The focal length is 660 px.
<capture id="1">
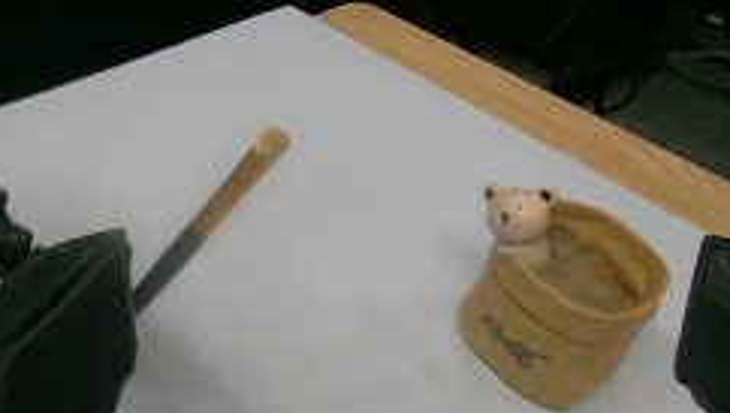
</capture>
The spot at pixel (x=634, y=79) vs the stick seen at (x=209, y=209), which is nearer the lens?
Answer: the stick seen at (x=209, y=209)
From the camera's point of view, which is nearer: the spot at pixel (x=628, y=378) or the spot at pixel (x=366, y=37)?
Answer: the spot at pixel (x=628, y=378)
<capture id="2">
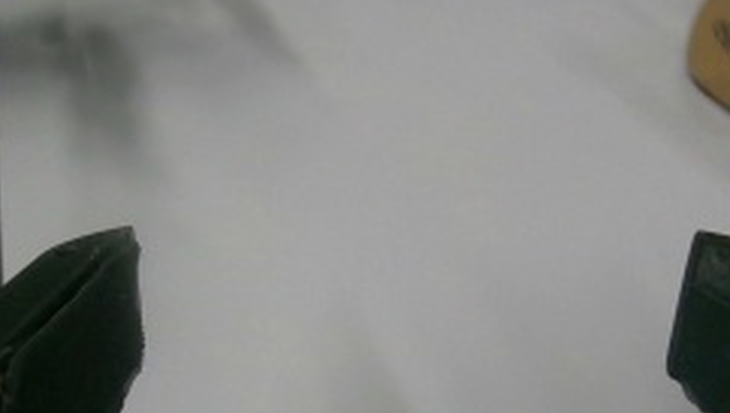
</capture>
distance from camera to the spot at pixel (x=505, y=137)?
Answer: 0.296 meters
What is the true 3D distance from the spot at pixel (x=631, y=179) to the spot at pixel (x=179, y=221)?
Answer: 0.191 meters
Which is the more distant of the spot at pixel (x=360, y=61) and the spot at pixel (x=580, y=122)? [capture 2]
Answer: the spot at pixel (x=360, y=61)
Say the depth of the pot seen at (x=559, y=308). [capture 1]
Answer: 0.285 meters
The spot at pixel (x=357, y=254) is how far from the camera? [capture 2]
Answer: 0.258 meters
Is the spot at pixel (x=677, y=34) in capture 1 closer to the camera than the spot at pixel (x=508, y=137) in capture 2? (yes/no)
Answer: no
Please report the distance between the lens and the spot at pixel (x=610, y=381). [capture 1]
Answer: 0.343 meters
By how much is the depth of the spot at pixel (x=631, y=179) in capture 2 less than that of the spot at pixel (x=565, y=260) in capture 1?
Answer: 0.085 meters
